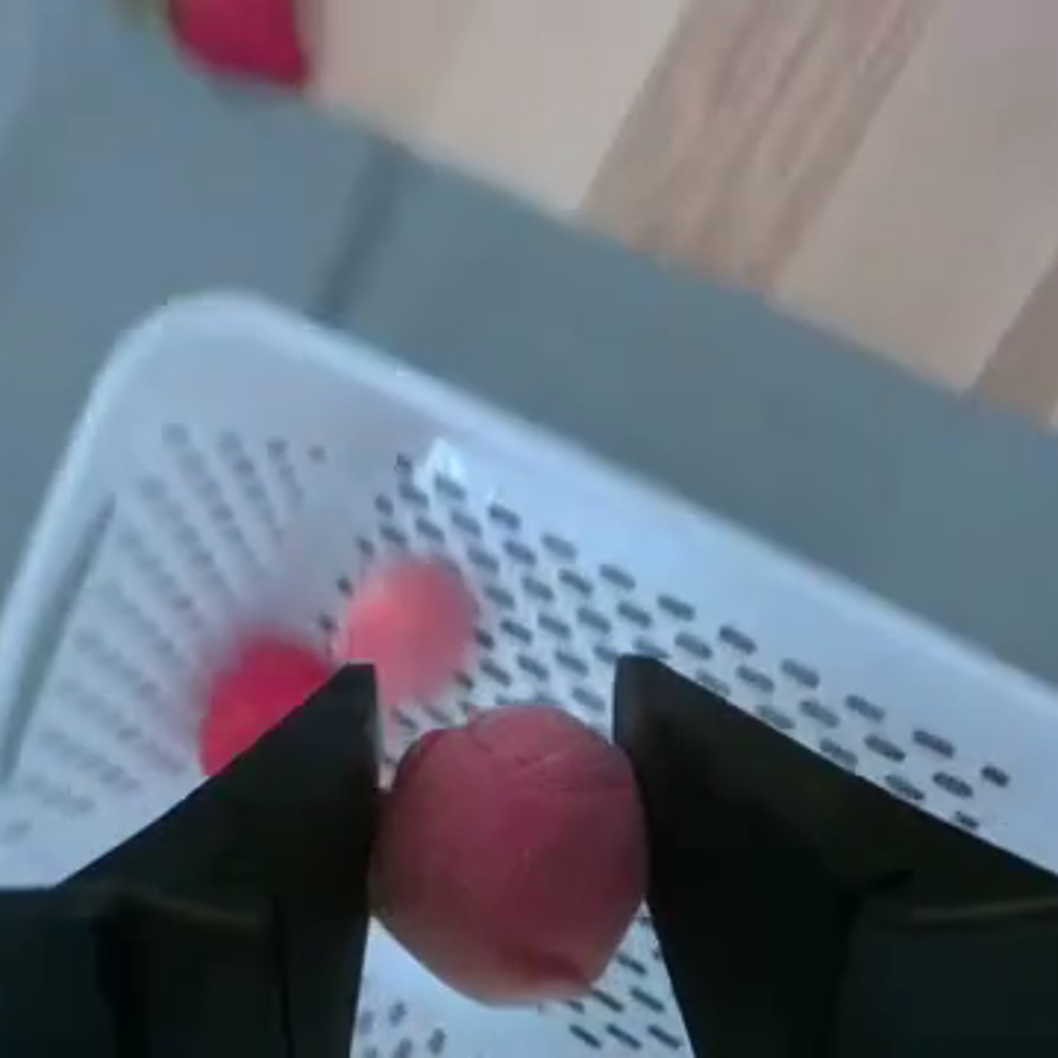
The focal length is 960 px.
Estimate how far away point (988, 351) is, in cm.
19.2
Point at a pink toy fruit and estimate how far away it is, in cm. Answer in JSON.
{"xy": [407, 633], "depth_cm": 21.3}
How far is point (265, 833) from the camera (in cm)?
6.6
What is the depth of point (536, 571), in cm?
21.9
